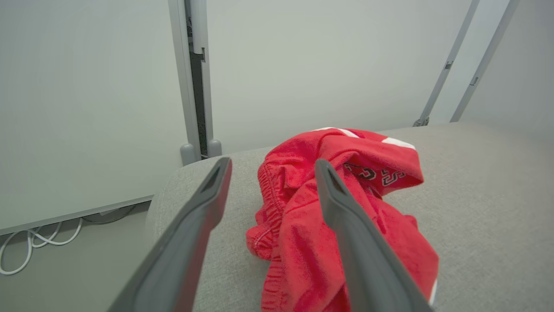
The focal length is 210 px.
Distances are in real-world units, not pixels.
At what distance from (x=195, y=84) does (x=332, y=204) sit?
1.804 ft

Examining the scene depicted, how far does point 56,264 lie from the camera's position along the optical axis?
515 mm

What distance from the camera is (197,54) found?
0.501 metres

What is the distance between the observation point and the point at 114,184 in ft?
1.886

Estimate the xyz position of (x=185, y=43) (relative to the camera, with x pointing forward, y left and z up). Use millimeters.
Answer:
(479, 206, 256)

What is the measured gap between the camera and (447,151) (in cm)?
42.5

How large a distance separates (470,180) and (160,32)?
26.09 inches

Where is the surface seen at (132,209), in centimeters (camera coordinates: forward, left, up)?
(68.3, 46.9, -18.0)

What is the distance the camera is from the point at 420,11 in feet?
2.255

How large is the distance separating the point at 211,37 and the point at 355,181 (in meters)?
0.488

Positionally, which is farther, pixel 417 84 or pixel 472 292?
pixel 417 84

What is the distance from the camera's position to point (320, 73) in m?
0.666

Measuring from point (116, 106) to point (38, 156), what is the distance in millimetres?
211

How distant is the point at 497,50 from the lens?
2.513 feet

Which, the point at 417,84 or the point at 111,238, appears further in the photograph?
the point at 417,84

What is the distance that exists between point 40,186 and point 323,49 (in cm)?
83.2

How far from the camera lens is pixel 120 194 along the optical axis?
598mm

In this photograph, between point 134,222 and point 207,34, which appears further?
point 134,222

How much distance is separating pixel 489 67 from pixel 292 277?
118.9 cm

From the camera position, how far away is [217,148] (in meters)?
0.655

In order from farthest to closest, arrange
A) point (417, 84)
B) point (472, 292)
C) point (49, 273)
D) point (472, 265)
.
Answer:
point (417, 84)
point (49, 273)
point (472, 265)
point (472, 292)

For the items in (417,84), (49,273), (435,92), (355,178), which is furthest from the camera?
(435,92)

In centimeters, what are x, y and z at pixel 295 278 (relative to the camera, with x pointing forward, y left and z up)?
(11.9, -1.2, -7.1)
